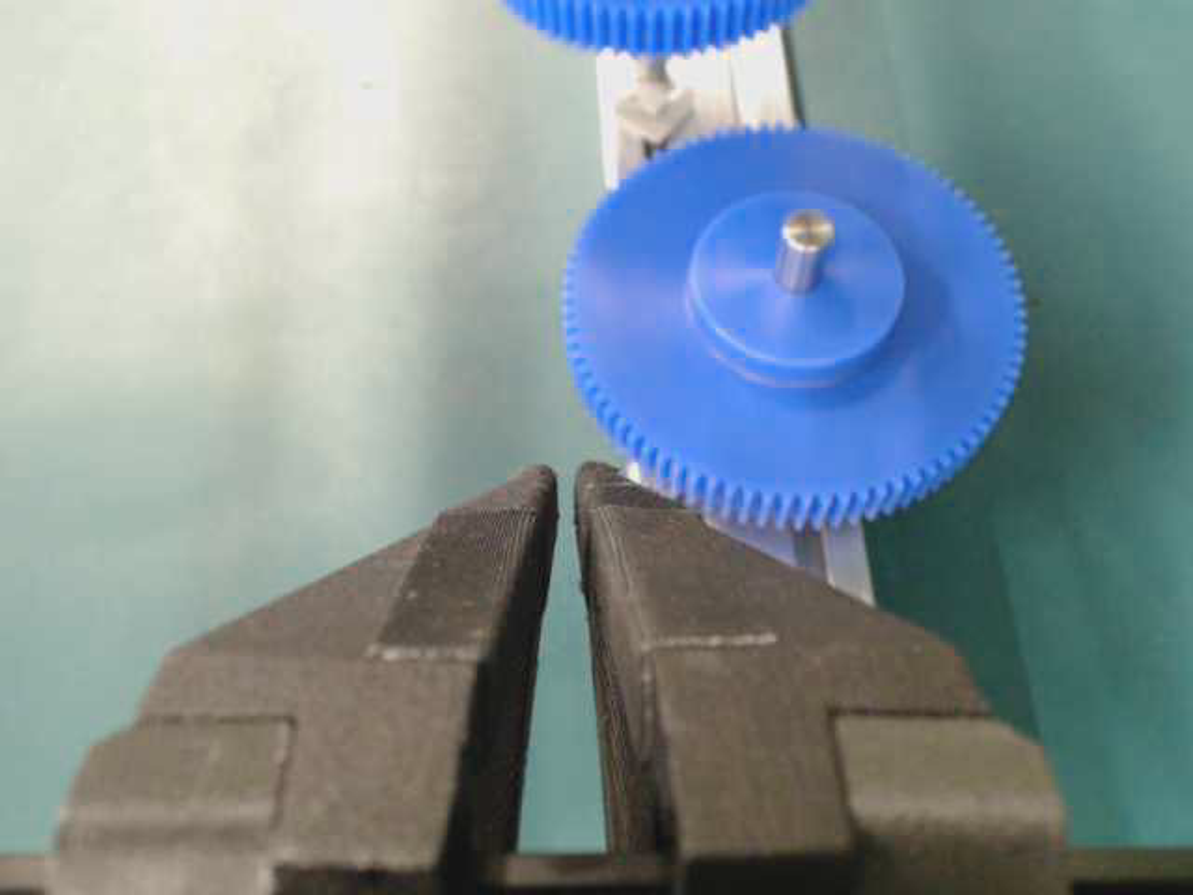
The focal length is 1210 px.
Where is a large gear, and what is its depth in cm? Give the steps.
Pixel: (768, 405)
Opposite edges: (565, 329), (1024, 329)
Size in the image = 1024 − 565 = 459 px
True size ≈ 11.8 cm
Distance = focal length × true size / size in the image = 1210 × 11.8 / 459 = 31.1 cm
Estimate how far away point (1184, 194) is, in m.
0.399
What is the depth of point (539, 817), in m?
0.304
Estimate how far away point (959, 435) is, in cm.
29.7
